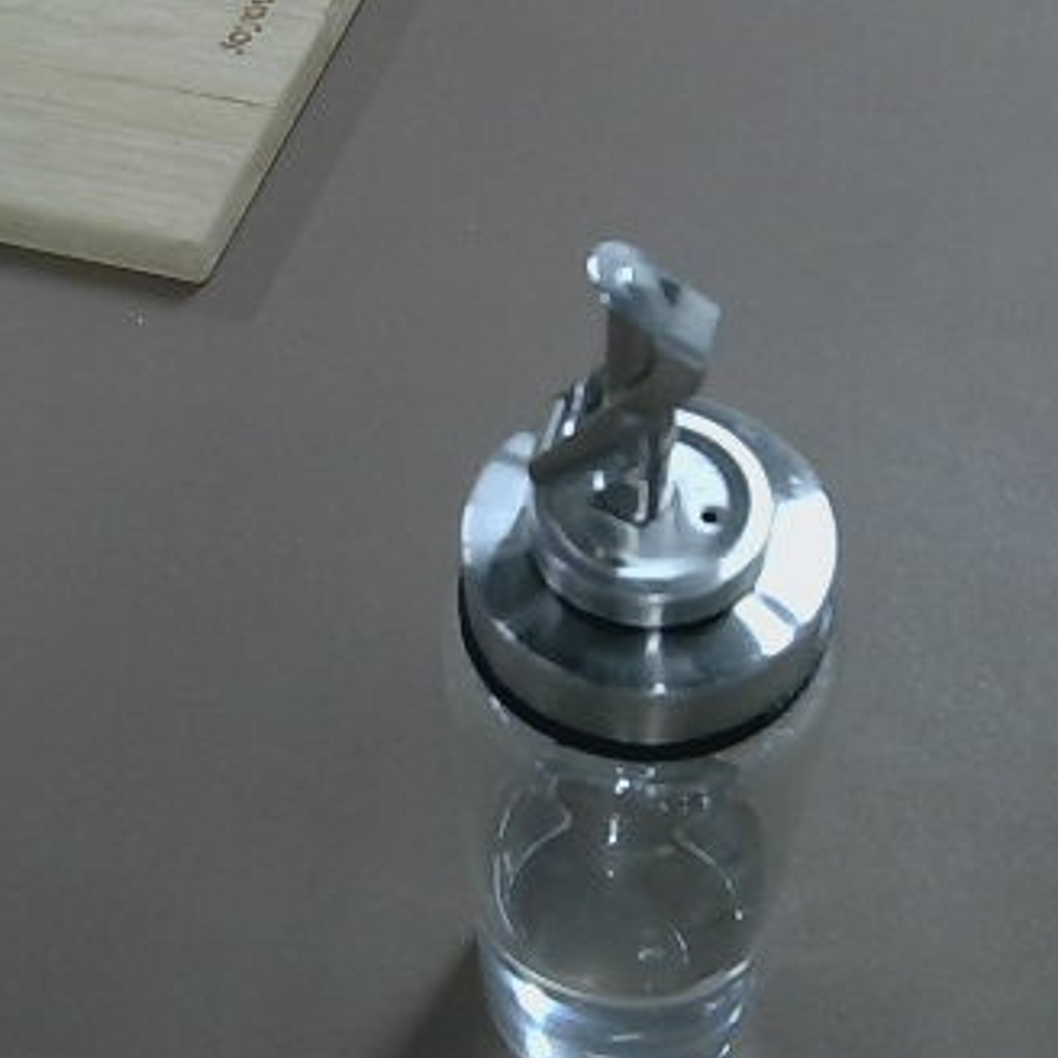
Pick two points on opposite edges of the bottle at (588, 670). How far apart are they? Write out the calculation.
Real size ≈ 5.2 cm
Endpoints: (452, 661), (822, 687)
Size in the image = √((822 − 452)² + (687 − 661)²) = 371 px
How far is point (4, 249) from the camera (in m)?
0.463
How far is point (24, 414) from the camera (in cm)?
42.7
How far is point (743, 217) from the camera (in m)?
0.462
